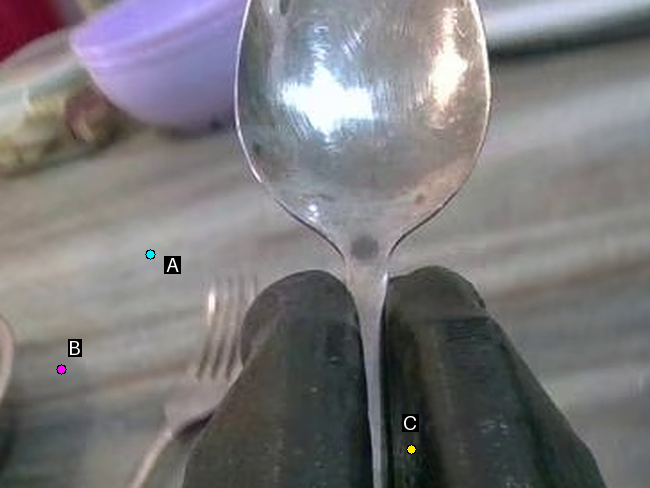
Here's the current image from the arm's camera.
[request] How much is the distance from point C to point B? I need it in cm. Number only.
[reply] 23.7
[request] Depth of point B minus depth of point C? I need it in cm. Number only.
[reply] 20.8
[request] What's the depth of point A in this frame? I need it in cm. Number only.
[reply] 33.9
